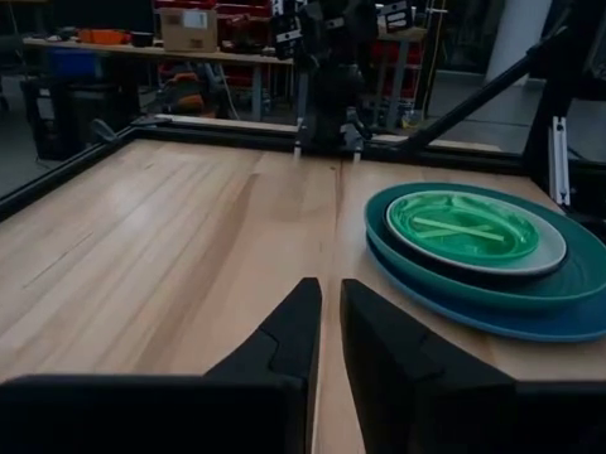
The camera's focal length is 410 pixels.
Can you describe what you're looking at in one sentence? My dark gripper fingers are over a light wooden table with a stack of green, white, teal and blue dishes on the right, and a cluttered workbench in the dim room behind it.
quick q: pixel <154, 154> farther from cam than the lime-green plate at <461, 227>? yep
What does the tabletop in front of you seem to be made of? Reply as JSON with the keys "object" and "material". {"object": "tabletop", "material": "wood"}
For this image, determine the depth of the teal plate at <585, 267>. 16.4 in
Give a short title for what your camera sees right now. Stacked plates on a wooden table
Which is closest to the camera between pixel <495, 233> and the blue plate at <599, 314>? the blue plate at <599, 314>
